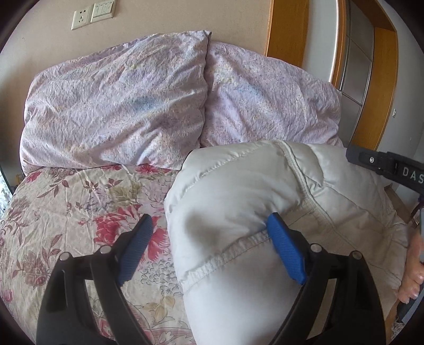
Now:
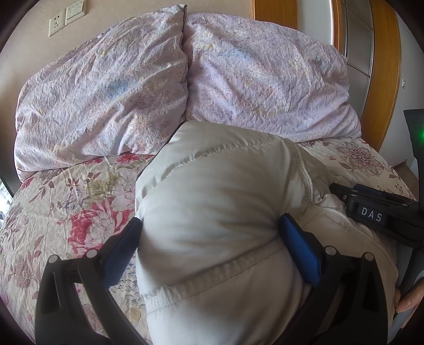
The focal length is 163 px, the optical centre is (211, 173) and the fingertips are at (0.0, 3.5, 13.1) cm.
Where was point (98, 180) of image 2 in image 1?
[120, 186]
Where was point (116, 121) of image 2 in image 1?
[142, 135]
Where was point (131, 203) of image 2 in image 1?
[158, 211]
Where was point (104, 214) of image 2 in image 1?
[131, 218]
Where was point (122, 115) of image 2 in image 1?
[148, 131]
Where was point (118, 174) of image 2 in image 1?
[141, 183]
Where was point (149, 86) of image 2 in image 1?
[174, 108]
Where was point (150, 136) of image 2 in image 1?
[171, 154]
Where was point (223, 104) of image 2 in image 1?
[233, 133]
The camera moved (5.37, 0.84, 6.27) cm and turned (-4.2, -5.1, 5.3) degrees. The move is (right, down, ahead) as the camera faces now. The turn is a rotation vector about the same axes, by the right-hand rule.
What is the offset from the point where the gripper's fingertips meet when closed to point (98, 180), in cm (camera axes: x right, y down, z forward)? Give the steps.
In image 1: (120, 186)
Lens distortion: too large to triangulate
Depth by eye ≈ 25.0 cm
Right of the camera ≈ -21.0 cm
Down from the camera ≈ 1.2 cm
From the fingertips = (right, down, depth) − fingertips = (-21.0, 1.2, 25.0) − (0.0, 3.5, 13.1) = (-21.0, -2.3, 11.9) cm
Between the fingers? no
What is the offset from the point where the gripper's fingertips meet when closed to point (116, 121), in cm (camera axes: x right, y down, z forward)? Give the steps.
In image 1: (142, 135)
Lens distortion: too large to triangulate
Depth by eye ≈ 26.3 cm
Right of the camera ≈ -18.1 cm
Down from the camera ≈ -10.0 cm
From the fingertips = (right, down, depth) − fingertips = (-18.1, -10.0, 26.3) − (0.0, 3.5, 13.1) = (-18.1, -13.5, 13.2) cm
Between the fingers? no
